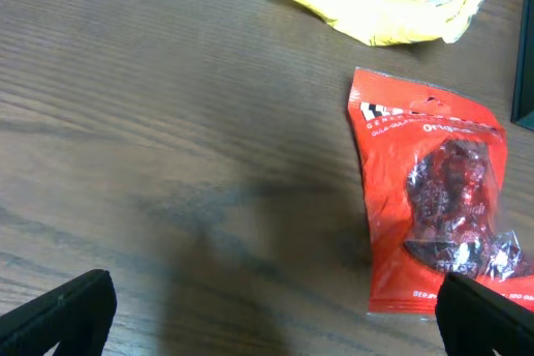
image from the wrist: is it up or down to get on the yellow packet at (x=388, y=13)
Up.
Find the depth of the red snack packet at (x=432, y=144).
~192 mm.
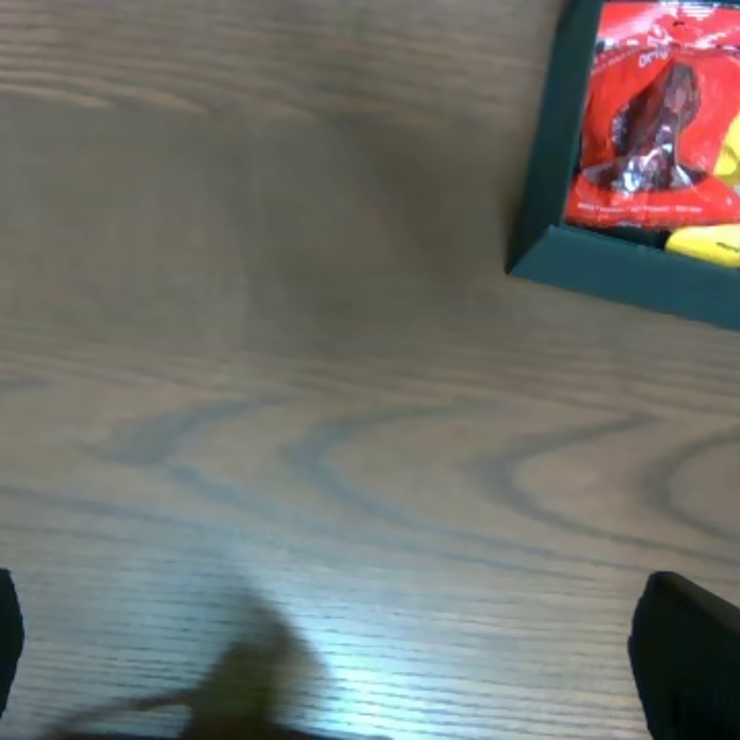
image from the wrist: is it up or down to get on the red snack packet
Up.
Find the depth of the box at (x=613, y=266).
~357 mm.
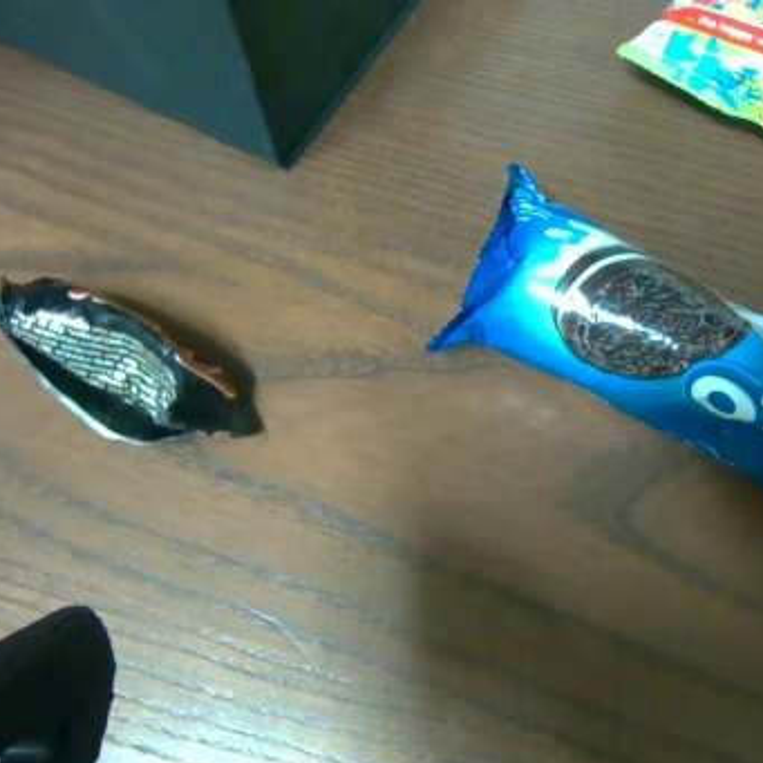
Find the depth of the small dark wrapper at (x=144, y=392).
~189 mm.
